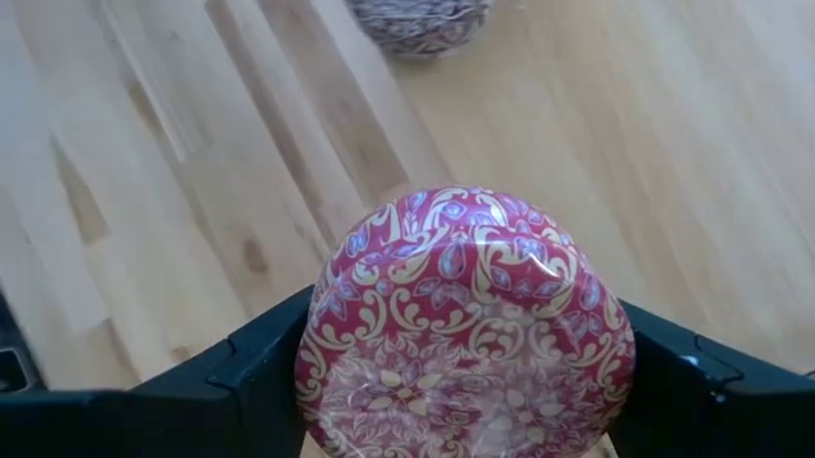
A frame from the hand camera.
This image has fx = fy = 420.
distance from fingertips to the red patterned bowl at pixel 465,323 (centimeters): 4.1
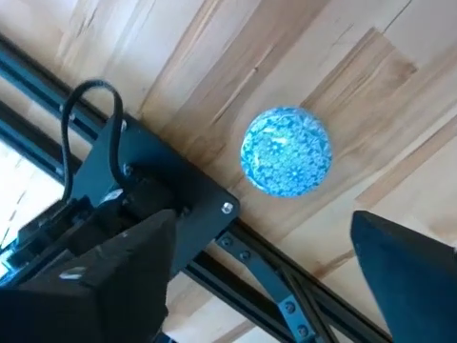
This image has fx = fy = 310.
distance from fingertips to the small round blue tin at pixel 286,151 (centimeters): 11.0
